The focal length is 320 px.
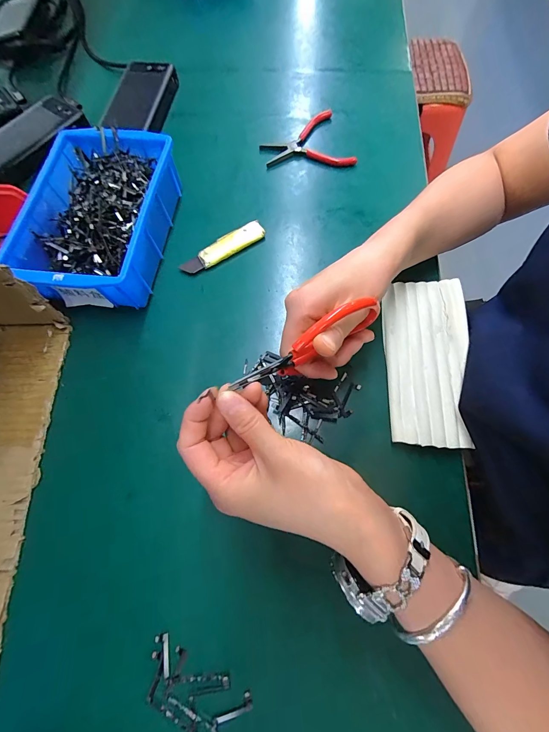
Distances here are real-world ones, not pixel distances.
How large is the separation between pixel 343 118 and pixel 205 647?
624mm

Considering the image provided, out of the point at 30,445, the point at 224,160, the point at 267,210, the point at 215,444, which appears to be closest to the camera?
the point at 215,444

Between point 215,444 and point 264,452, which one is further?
point 215,444

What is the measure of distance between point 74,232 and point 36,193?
0.06m

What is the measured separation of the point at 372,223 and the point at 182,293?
0.24 meters

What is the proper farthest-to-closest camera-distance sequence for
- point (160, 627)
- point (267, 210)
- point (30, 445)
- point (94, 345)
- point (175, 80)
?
point (175, 80) → point (267, 210) → point (94, 345) → point (30, 445) → point (160, 627)

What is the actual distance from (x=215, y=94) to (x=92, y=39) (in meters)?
0.31

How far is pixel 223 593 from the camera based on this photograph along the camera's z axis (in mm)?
270

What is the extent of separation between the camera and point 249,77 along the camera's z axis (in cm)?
48.9

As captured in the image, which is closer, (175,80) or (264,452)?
(264,452)

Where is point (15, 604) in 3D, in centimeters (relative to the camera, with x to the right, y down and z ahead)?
(-21.1, 19.4, 27.4)

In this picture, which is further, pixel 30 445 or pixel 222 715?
pixel 30 445

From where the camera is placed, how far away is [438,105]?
866 millimetres

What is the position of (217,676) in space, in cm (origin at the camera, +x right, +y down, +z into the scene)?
(-4.3, 23.3, 25.3)

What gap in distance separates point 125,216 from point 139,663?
40.3 cm

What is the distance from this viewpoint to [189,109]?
48.4 cm

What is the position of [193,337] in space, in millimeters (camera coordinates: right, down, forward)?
(-86, -32, 342)

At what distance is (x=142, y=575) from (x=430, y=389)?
300 millimetres

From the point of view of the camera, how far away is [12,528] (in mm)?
290

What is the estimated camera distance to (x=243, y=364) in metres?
0.33

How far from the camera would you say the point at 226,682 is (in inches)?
9.93

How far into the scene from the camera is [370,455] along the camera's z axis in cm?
29.1

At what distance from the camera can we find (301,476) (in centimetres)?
19.2
